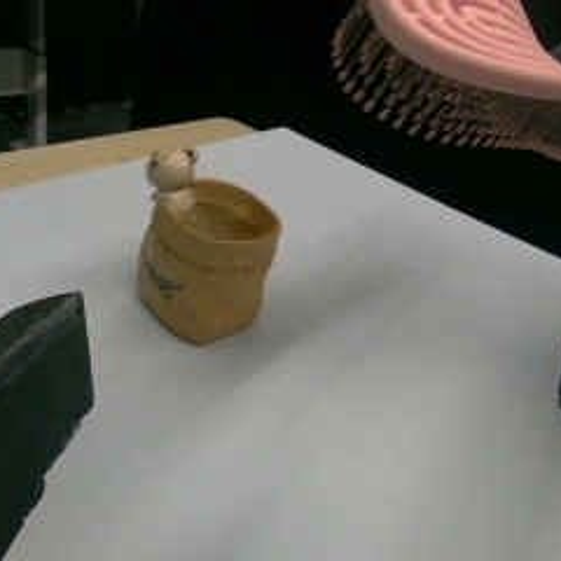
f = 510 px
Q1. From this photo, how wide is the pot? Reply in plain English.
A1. About 3.1 in.

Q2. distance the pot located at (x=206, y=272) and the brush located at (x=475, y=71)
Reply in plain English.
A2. About 7.1 in apart.

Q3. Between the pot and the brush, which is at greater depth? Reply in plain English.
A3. It would be the pot.

